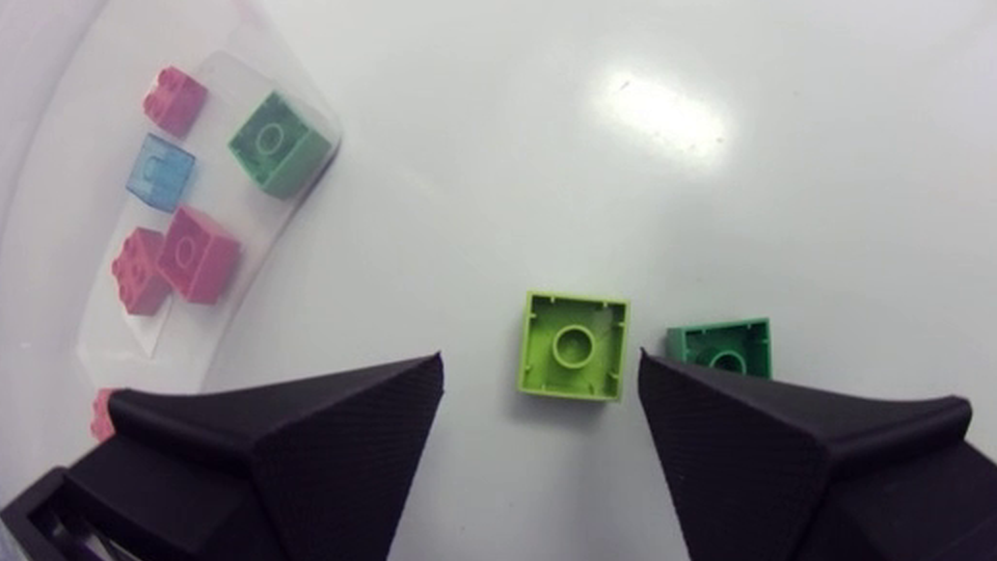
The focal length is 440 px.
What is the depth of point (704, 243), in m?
0.155
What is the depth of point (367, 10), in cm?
18.2
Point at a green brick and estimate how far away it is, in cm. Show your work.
Pixel: (571, 357)
Edge pixels: (523, 341), (623, 353)
Size in the image = sqrt((623 - 523)^2 + (353 - 341)^2) = 101 px
Real size ≈ 3.2 cm
Distance = focal length * real size / size in the image = 440 * 3.2 / 101 = 13.9 cm
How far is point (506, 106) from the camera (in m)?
0.168
